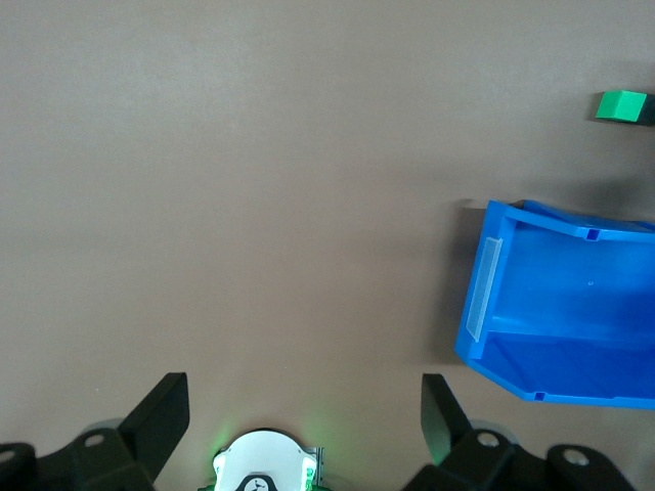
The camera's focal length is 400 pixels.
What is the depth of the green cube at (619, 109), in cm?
48.0
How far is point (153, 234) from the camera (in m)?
0.588
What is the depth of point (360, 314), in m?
0.632
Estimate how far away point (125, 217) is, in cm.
57.9
